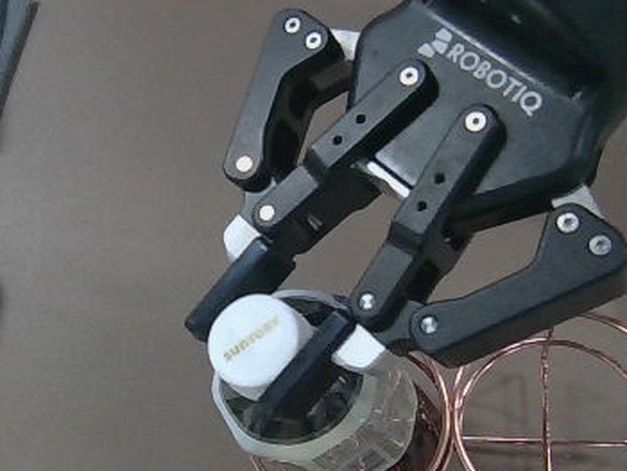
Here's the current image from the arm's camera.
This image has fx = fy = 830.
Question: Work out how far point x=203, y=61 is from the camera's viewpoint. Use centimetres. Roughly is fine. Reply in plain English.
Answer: I'd estimate 55cm.

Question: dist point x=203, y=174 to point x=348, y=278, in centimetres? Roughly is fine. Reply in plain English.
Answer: Just about 11cm.

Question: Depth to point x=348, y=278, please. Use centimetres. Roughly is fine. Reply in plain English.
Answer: It's about 49cm away.

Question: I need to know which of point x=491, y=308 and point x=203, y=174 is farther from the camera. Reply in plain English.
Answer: That would be point x=203, y=174.

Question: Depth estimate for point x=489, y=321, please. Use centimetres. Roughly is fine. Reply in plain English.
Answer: It's about 22cm away.

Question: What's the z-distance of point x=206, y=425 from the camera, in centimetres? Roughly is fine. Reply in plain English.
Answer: Close to 47cm.

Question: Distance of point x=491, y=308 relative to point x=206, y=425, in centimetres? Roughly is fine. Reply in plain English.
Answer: 28cm

